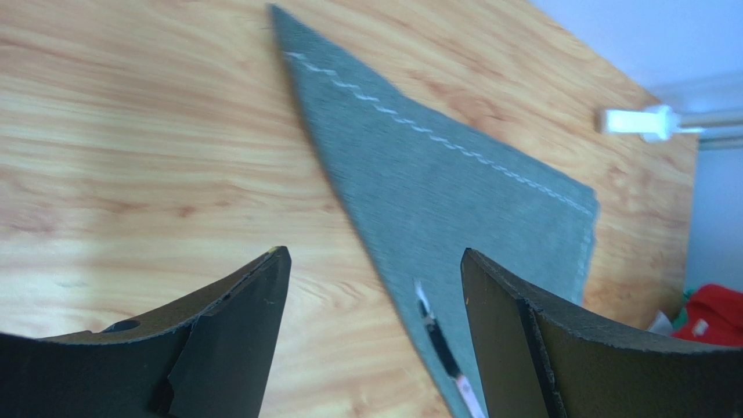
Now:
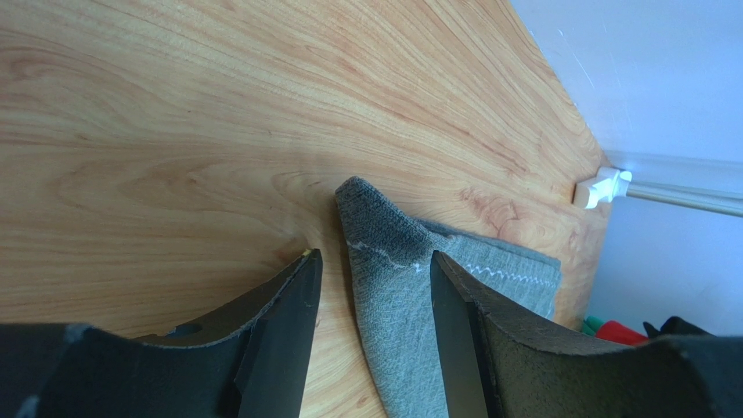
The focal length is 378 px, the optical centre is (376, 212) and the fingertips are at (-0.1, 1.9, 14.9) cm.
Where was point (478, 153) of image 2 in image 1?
[424, 44]
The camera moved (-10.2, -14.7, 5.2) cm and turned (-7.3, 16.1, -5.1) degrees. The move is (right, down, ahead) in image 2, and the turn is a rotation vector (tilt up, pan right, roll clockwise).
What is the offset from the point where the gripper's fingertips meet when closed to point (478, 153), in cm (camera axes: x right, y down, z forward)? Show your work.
Match in image 1: (424, 44)
Lens distortion: small
With the camera's turn undone = (424, 44) rotated by (7.3, -16.1, 5.1) degrees = (335, -17)
Shift in y = -17 - 153 = -170 px
Pixels from centre = -17 - 212 = -229 px
Depth = (focal length * move down - pixels from centre * move ahead) / shift = (378 * (-14.7) - (-229) * 5.2) / (-170) = (-5556.6 - (-1190.8)) / (-170) = -4365.8 / (-170) = 25.7 cm
Right of the camera = (x - centre x) * depth / focal length = (478 - 376) * 25.7 / 378 = 6.9 cm
Down from the camera = (y - centre y) * depth / focal length = (153 - 212) * 25.7 / 378 = -4.0 cm
From the fingertips = (right, down, depth) - fingertips = (6.9, -4.0, 25.7) - (-0.1, 1.9, 14.9) = (7.0, -5.9, 10.8) cm
Would closing now pinch that exact spot? no
